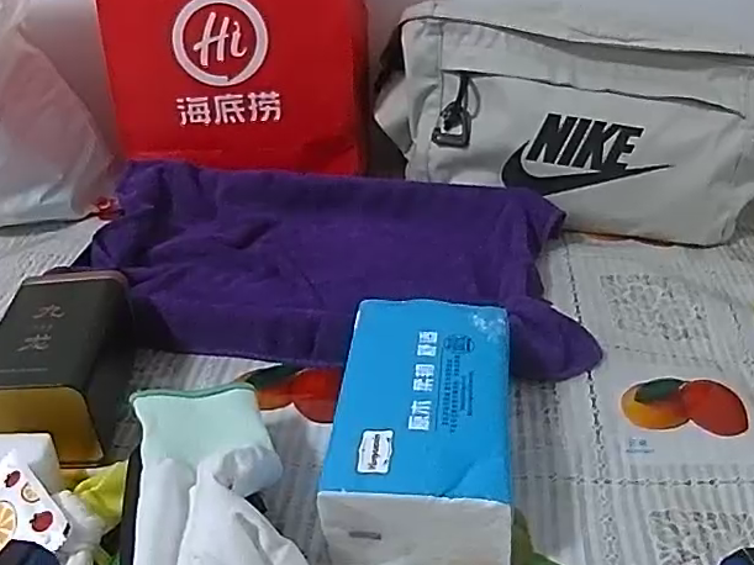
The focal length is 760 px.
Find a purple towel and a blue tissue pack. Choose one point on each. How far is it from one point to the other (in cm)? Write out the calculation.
Purple towel: pixel (238, 263), depth ~ 59.1 cm
Blue tissue pack: pixel (417, 458), depth ~ 34.5 cm
Difference across the image ~ 17.3 cm
Depth difference = 59.1 - 34.5 = 24.6 cm
Total distance = sqrt(difference across the image**2 + depth difference**2) = sqrt(17.3**2 + 24.6**2) = 30.1 cm
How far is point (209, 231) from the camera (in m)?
0.632
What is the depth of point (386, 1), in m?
0.706
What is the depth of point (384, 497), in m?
0.333
